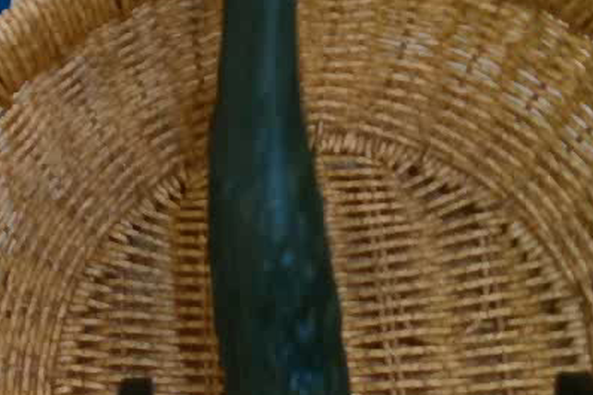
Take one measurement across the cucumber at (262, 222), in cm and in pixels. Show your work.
True size ≈ 3.2 cm
Edge pixels: (209, 229), (322, 215)
Apparent size = √((322 - 209)² + (229 - 215)²) = 114 px
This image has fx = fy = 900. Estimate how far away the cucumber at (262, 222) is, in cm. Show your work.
Depth = focal length · true size / apparent size = 900 · 3.2 / 114 = 25.3 cm
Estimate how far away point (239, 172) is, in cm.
24.8
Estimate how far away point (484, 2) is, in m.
0.27
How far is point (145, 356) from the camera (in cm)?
29.9
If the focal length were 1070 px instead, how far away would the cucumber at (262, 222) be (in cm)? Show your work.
Depth = focal length · true size / apparent size = 1070 · 3.2 / 114 = 30.0 cm
